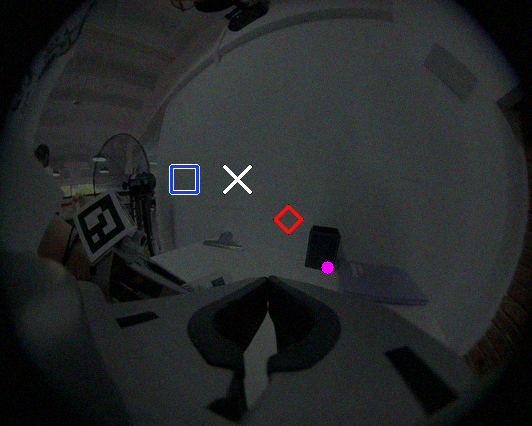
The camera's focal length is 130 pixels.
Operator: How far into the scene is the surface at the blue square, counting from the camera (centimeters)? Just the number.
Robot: 86.0
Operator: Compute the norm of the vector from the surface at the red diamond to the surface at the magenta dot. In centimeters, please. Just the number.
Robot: 22.4
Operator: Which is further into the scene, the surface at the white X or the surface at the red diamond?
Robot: surface at the white X
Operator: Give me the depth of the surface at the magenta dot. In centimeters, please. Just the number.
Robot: 34.4
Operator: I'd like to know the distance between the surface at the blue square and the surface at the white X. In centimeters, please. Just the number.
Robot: 57.5
